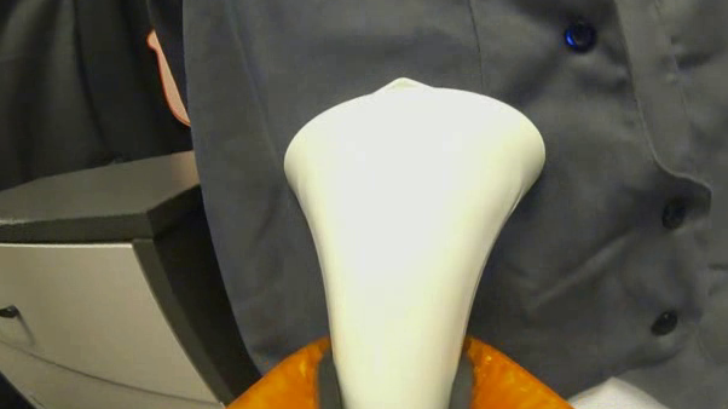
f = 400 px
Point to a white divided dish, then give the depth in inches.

not in the image

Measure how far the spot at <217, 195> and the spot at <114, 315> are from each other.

6.2 inches

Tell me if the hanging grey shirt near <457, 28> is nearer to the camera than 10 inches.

yes

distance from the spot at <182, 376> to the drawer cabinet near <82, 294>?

4.2 inches

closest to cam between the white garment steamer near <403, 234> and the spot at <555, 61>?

the white garment steamer near <403, 234>

